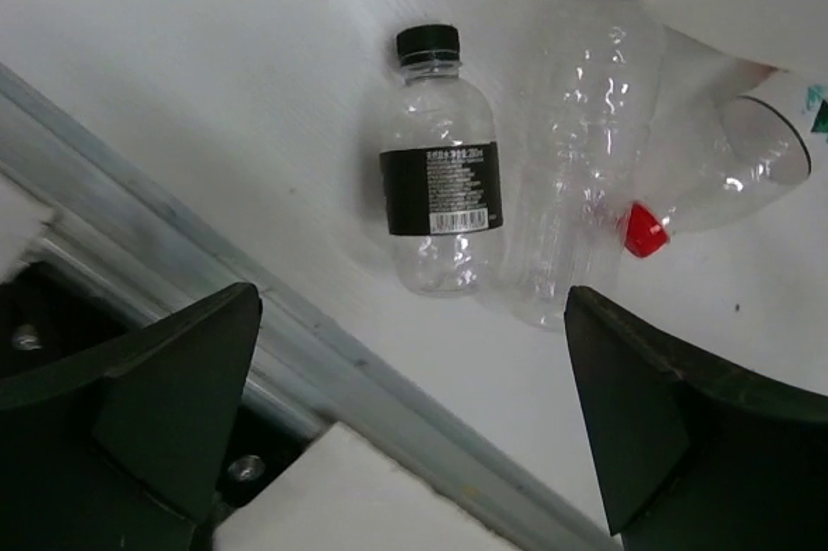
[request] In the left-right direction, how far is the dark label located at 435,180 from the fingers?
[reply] The side-to-side move that centers the gripper on the dark label located at 435,180 is 0.7 centimetres right.
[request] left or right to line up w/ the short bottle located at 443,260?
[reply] The lateral correction needed for the short bottle located at 443,260 is to the right.
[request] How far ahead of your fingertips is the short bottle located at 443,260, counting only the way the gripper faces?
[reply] The forward offset of the short bottle located at 443,260 from the gripper's fingertips along the gripper's axis is 8.2 centimetres.
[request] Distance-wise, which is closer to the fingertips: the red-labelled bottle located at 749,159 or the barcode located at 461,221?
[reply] Relative to the fingertips, the closer of the red-labelled bottle located at 749,159 and the barcode located at 461,221 is the barcode.
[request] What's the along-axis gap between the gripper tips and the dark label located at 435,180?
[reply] For the fingertips to be even with the dark label located at 435,180, the arm must advance 10.4 centimetres.
